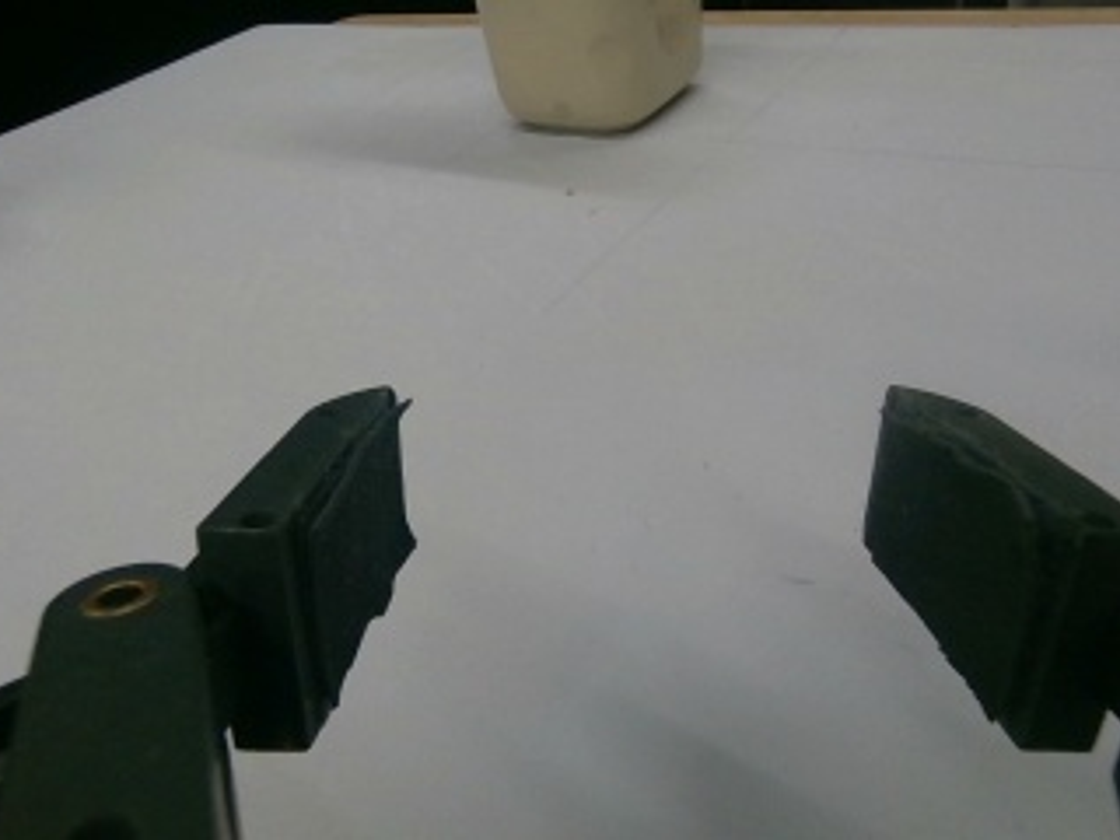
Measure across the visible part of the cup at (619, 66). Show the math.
Actual size ≈ 9.4 cm
Endpoints: (491, 66), (698, 66)
Size in pixels = 698 − 491 = 207 px
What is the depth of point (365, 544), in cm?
8.5
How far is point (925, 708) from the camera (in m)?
0.13
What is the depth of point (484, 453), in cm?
19.7
